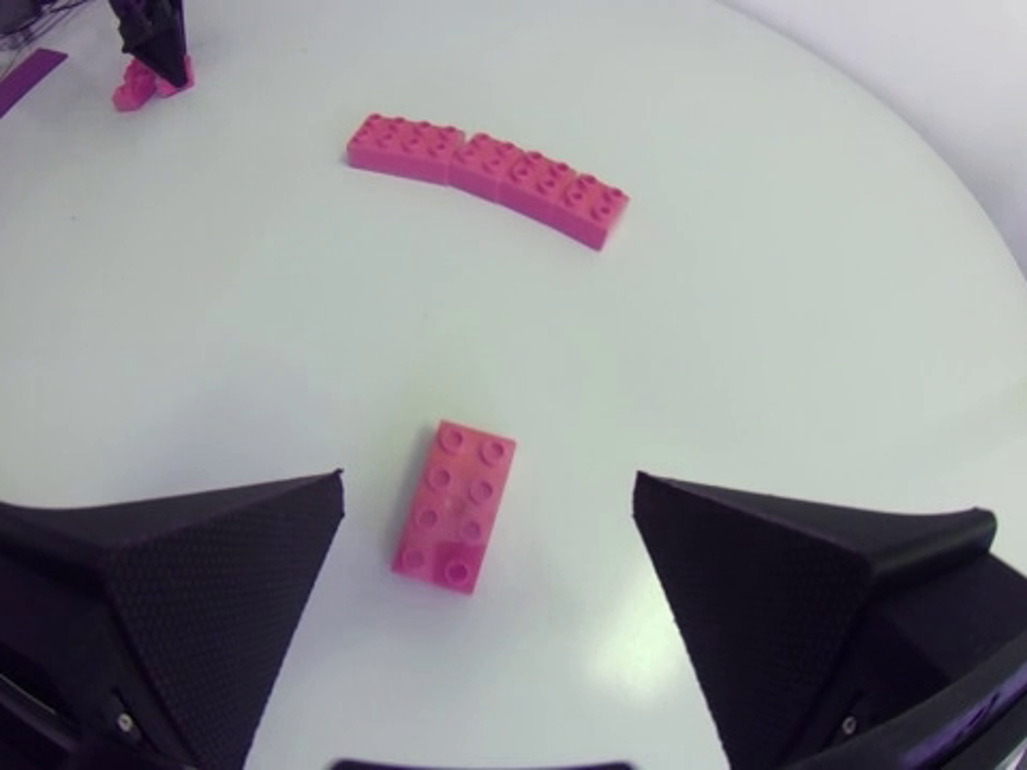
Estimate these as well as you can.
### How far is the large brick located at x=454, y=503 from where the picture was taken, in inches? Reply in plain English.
From the viewpoint of this photo, the large brick located at x=454, y=503 is 6.8 inches away.

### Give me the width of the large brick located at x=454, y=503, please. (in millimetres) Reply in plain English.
The physical width of the large brick located at x=454, y=503 comes out to 32 millimetres.

